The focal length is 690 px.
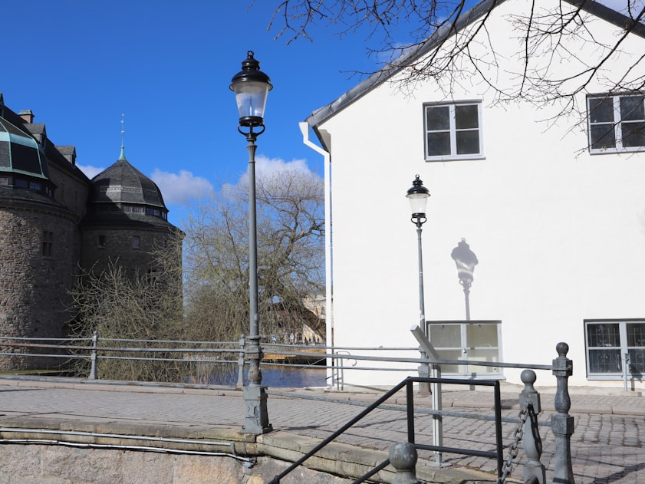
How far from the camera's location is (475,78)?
13.7m

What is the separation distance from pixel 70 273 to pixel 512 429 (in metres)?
37.4

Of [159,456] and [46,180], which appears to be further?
[46,180]

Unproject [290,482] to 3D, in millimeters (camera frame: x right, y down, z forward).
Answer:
(-328, 2452, 7025)

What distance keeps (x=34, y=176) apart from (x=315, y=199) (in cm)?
1634

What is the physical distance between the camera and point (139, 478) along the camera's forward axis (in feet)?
26.5

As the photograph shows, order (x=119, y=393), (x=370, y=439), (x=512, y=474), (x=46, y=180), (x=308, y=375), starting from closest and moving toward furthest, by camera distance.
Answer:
(x=512, y=474), (x=370, y=439), (x=119, y=393), (x=308, y=375), (x=46, y=180)

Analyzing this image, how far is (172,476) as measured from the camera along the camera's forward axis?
7915mm

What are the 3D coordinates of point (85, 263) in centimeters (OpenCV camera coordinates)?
(-1593, 144, 4624)

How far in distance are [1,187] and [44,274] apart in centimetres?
514

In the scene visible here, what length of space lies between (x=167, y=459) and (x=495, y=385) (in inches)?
188

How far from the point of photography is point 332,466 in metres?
6.44

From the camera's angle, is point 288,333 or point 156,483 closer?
point 156,483

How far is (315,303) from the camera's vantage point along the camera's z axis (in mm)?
27267

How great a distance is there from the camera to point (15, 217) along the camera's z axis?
36.2 metres

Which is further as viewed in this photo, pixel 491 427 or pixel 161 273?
pixel 161 273

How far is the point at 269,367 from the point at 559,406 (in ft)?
61.3

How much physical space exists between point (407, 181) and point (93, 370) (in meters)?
7.47

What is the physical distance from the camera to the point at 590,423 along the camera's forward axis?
9021 mm

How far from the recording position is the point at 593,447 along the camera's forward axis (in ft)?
23.4

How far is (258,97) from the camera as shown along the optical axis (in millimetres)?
7999

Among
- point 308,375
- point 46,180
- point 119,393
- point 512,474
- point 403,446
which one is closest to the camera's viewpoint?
point 403,446

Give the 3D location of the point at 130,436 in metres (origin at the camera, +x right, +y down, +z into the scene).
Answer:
(-2.24, 2.28, 8.05)
